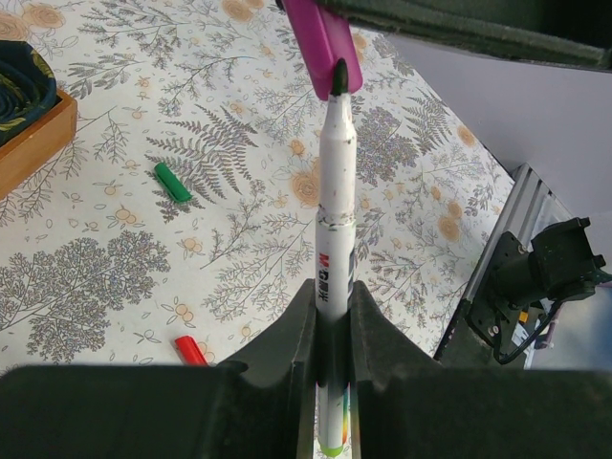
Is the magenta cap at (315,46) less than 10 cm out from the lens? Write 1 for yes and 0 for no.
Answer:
1
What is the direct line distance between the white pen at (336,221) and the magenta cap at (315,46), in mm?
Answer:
about 37 mm
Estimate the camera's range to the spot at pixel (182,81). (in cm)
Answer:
about 45.4 cm
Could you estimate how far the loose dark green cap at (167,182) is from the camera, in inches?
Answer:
about 15.3 in
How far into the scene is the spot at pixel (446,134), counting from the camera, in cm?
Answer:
about 66.3 cm
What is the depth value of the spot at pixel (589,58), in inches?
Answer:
about 3.7 in
